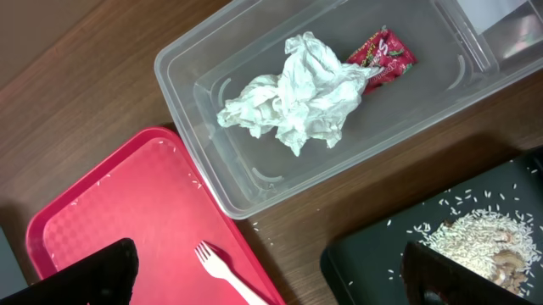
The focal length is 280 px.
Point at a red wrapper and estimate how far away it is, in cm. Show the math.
Position in the image: (383, 52)
Edges: (365, 41), (393, 79)
Span in pixels = √((393 − 365)² + (79 − 41)²) = 47 px
Real span ≈ 5.3 cm
Depth = focal length × real span ÷ span in pixels = 280 × 5.3 ÷ 47 = 31.6 cm
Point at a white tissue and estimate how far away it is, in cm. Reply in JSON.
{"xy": [300, 101], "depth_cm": 30.4}
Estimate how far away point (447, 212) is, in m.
0.307
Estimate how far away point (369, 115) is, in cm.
32.6
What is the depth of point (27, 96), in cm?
42.9
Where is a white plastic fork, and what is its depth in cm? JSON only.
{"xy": [214, 263], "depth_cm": 35.5}
